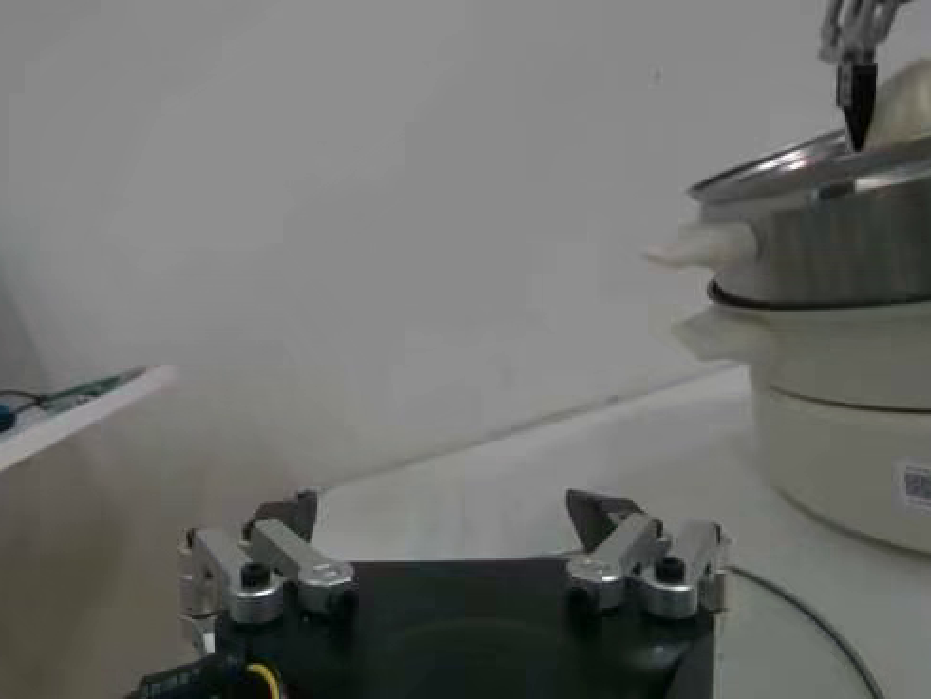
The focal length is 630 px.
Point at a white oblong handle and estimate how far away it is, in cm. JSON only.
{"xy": [711, 245], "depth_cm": 35.6}
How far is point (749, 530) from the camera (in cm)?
40.2
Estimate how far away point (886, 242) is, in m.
0.284
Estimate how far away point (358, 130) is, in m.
0.687
